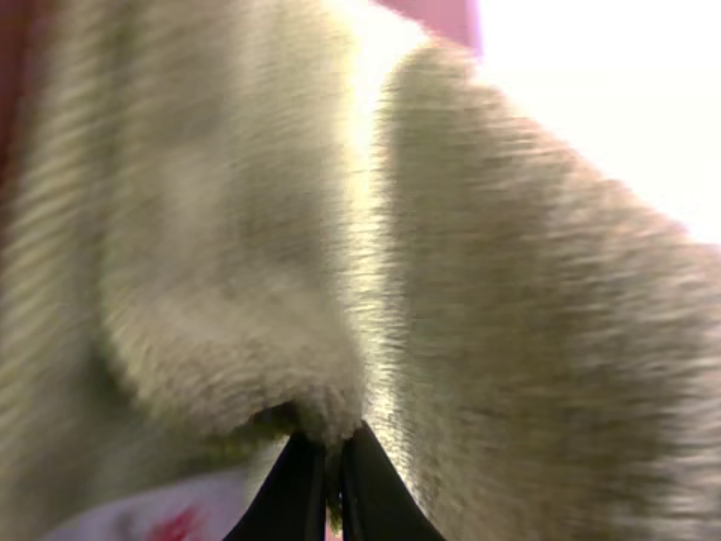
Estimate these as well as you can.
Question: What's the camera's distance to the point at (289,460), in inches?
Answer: 2.9 in

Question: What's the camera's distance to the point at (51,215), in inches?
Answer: 3.3 in

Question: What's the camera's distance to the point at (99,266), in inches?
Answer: 3.5 in

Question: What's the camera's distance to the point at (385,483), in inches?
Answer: 2.6 in

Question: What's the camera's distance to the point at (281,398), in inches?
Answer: 3.4 in

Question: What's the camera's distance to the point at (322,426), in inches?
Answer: 3.3 in

